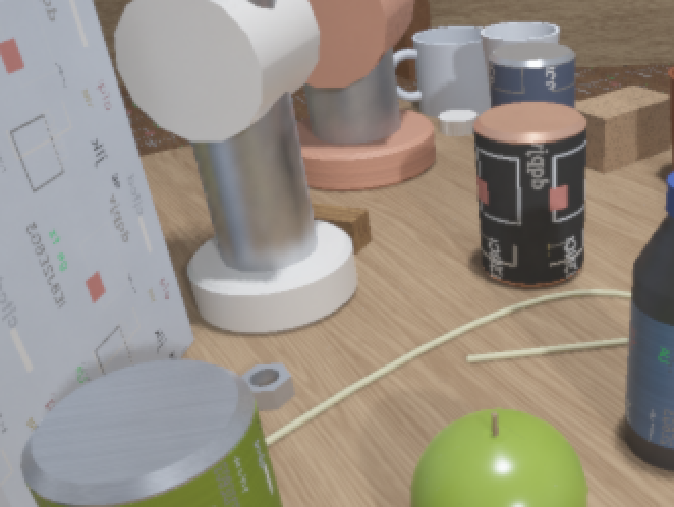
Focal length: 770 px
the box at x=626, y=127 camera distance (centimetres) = 66.6
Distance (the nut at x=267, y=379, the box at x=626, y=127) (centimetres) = 40.8
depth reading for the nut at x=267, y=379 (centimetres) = 45.7
